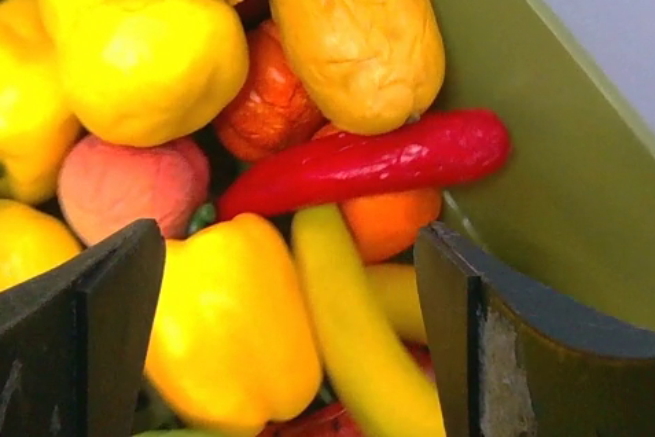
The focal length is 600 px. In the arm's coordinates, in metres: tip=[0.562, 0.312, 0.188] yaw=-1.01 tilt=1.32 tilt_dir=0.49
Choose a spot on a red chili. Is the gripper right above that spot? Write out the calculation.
Red chili: pixel (442, 151)
Spot straight below the gripper: (239, 303)
Error right in the image ~ 0.071 m
Error up in the image ~ 0.055 m
Image right, in the arm's axes = (cos(yaw), sin(yaw)) = (cos(-1.01), sin(-1.01)) = (0.532, -0.847)
Image up, in the arm's axes = (-sin(yaw), cos(yaw)) = (0.847, 0.532)
Move = error right * image right + error up * image up = 0.071 * (0.532, -0.847) + 0.055 * (0.847, 0.532) = (0.084, -0.031) m
New position = tip + move = (0.562, 0.312) + (0.084, -0.031) = (0.646, 0.281) m
Distance to move = sqrt(0.084**2 + (-0.031)**2) = 0.090 m
Lined up (within 0.02 m)? 0.090 >= 0.02, so no
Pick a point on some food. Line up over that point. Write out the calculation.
Food: pixel (232, 357)
Spot straight below the gripper: (239, 303)
Error right in the image ~ 0.000 m
Error up in the image ~ -0.019 m
Image right, in the arm's axes = (cos(yaw), sin(yaw)) = (cos(-1.01), sin(-1.01)) = (0.532, -0.847)
Image up, in the arm's axes = (-sin(yaw), cos(yaw)) = (0.847, 0.532)
Move = error right * image right + error up * image up = 0.000 * (0.532, -0.847) + (-0.019) * (0.847, 0.532) = (-0.016, -0.010) m
New position = tip + move = (0.562, 0.312) + (-0.016, -0.010) = (0.546, 0.302) m
Distance to move = sqrt((-0.016)**2 + (-0.010)**2) = 0.019 m
Lined up already (within 0.02 m)? 0.019 < 0.02, so yes
